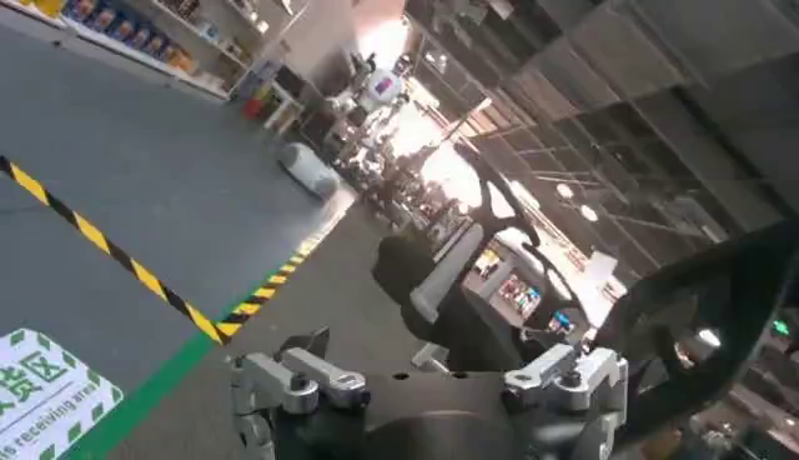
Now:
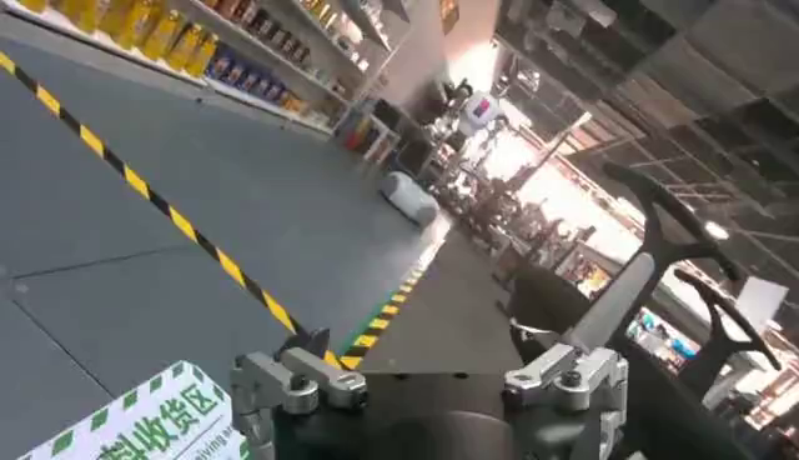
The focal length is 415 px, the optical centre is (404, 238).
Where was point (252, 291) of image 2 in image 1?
[118, 258]
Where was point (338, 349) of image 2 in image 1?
[215, 316]
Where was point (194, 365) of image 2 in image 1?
[38, 333]
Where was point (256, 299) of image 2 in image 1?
[121, 265]
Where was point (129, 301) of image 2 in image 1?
out of view
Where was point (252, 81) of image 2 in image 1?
[128, 30]
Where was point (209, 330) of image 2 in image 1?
[60, 297]
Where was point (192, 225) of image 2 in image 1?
[43, 187]
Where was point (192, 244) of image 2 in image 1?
[43, 206]
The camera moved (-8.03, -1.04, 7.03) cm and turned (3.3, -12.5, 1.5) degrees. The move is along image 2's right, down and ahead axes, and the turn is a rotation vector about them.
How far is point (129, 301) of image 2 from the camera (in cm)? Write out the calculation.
In image 1: out of view, so can't triangulate
Depth ≈ 81.8 cm
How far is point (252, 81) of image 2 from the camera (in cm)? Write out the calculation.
In image 1: (128, 30)
Lens distortion: small
Without the rotation = (128, 30) rotated by (-3.3, 12.5, -1.5) degrees = (244, 85)
Disparity in x = 244 - 252 = -8 px, too small to triangulate
Depth ≈ 275.9 cm
